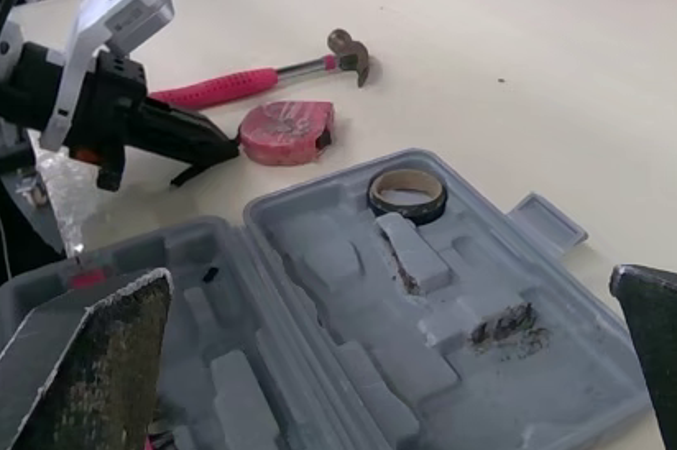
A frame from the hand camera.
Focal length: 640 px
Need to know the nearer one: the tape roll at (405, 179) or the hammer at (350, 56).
The nearer one is the tape roll.

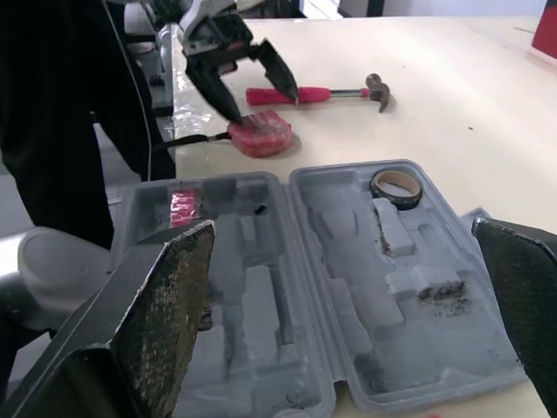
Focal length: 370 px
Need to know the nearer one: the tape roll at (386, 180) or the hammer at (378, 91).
The nearer one is the tape roll.

